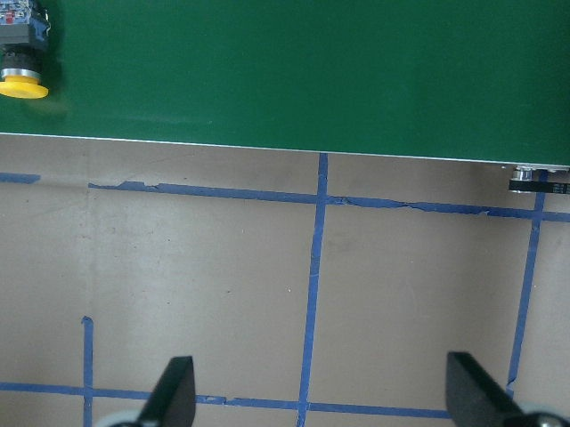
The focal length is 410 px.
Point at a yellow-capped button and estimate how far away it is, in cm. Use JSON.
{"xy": [19, 86], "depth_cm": 34.0}
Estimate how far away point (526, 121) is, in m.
0.37
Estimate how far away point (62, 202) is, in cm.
44.4
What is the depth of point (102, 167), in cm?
43.9
